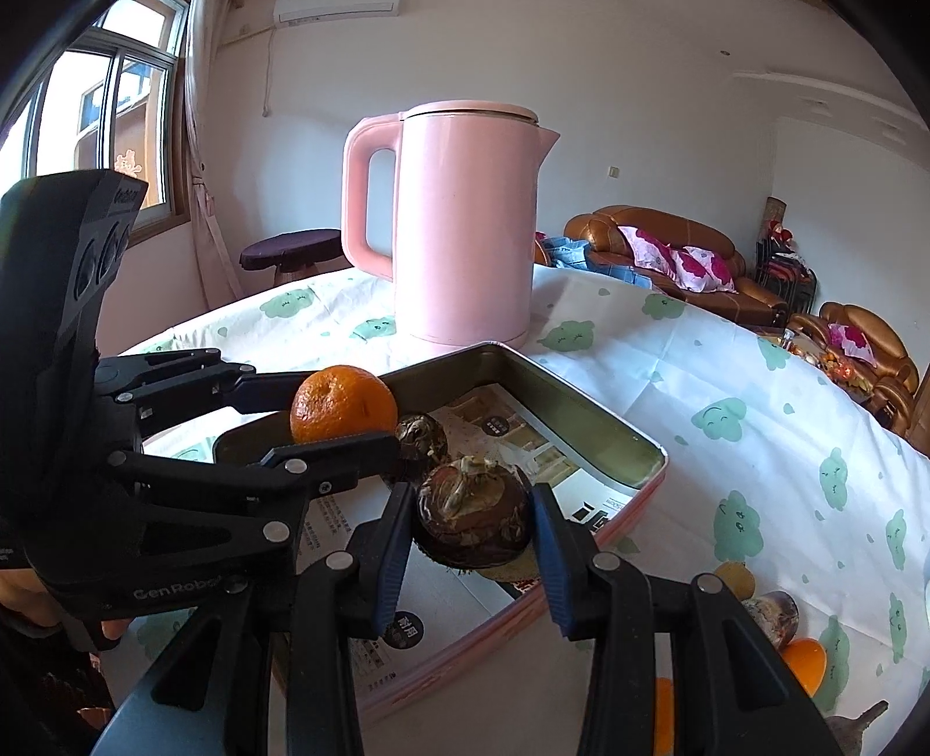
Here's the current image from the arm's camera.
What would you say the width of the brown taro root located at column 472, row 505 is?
1.4 inches
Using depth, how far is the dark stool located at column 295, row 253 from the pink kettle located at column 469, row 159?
67.8 inches
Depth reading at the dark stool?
62.0 inches
